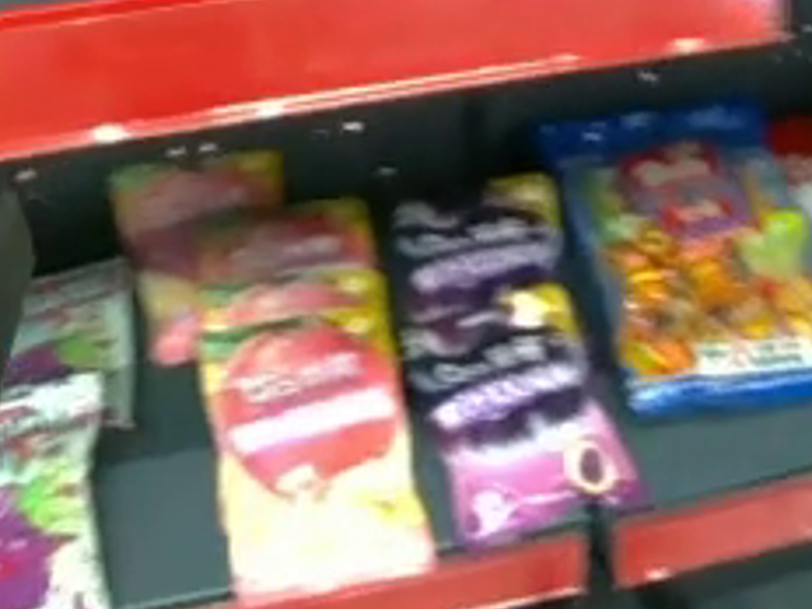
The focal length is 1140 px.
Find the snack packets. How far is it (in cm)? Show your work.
Location: (481, 355)
Endpoints: (407, 383), (581, 343)
Apparent span = √((581 - 407)² + (383 - 343)²) = 179 px
Real span ≈ 11.1 cm
Distance from the camera = focal length · real span / apparent span = 1140 · 11.1 / 179 = 70.7 cm
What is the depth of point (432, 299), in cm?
73.9
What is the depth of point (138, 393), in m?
0.707
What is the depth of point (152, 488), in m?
0.671
